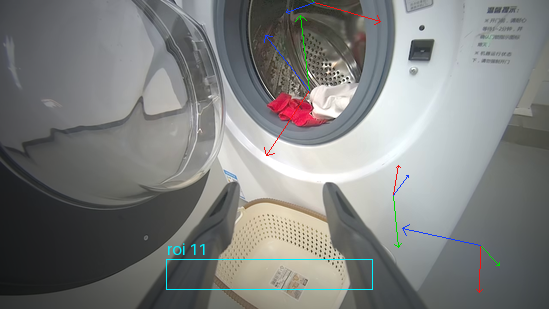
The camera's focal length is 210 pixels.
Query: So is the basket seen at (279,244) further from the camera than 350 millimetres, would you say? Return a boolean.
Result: True
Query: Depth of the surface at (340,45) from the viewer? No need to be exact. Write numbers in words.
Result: Five hundred fifty-seven millimetres.
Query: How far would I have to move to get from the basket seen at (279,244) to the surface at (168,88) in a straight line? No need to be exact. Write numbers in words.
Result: Four hundred forty-seven millimetres.
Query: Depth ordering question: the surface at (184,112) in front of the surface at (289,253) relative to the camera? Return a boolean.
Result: True
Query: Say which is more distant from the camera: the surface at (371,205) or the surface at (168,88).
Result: The surface at (371,205).
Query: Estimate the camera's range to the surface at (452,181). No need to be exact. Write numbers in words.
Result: Two hundred forty-three millimetres.
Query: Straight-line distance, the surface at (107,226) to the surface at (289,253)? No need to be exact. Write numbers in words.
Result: Three hundred ninety-six millimetres.
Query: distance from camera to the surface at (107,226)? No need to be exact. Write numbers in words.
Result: Two hundred twenty-eight millimetres.
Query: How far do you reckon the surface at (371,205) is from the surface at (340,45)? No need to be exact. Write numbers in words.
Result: Four hundred thirty-one millimetres.
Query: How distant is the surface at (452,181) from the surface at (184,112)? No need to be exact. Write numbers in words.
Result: Three hundred thirty-nine millimetres.
